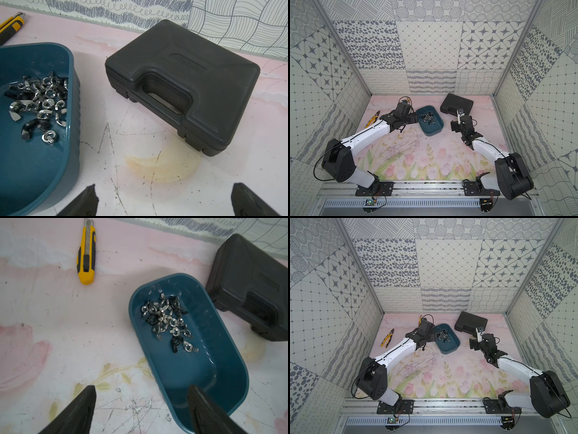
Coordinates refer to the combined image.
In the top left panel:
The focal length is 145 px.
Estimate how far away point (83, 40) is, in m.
0.361
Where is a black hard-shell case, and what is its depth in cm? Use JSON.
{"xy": [183, 79], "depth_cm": 23.3}
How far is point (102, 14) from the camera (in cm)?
41.4
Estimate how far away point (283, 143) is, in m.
0.265
